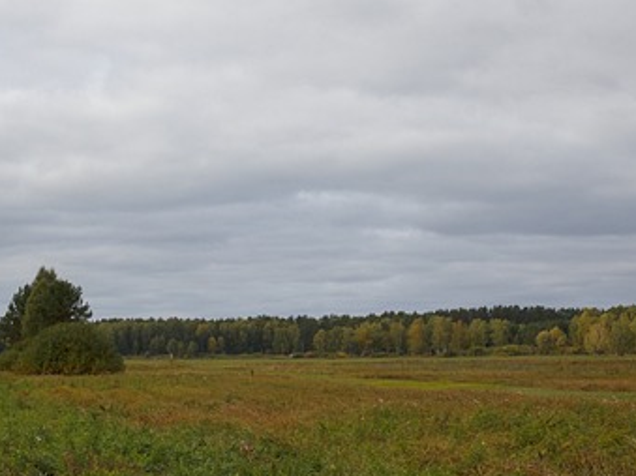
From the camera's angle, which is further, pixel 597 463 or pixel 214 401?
pixel 214 401

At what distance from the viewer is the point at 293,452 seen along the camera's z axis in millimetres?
17873

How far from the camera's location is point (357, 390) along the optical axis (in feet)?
149

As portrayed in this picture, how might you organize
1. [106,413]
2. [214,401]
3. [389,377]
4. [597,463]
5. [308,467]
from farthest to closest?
[389,377]
[214,401]
[106,413]
[597,463]
[308,467]

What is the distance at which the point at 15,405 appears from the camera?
29.3 m

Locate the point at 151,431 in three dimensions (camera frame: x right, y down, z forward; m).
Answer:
(-3.98, 4.63, 20.65)

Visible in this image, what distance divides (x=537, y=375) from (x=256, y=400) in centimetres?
3898

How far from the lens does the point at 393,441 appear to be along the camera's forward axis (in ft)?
71.0

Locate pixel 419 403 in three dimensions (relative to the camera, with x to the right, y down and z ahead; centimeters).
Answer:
(374, 618, 3284)

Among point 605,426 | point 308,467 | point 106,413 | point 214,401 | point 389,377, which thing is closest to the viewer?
point 308,467

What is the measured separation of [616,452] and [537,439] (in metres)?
2.39

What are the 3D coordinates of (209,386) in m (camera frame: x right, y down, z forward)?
(-5.72, 7.83, 45.60)

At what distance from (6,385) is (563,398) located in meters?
28.8

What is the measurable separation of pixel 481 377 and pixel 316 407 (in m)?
39.4

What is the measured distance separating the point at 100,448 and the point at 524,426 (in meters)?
11.9

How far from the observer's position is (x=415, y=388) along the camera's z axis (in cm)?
4866

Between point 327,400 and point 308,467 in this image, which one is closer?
point 308,467

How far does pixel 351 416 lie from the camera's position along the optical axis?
27.6 meters

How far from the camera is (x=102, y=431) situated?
19.4 metres

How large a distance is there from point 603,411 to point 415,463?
1111cm

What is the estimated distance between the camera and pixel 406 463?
57.6 ft

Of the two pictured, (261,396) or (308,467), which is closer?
(308,467)

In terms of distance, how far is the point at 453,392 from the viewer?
4304 cm
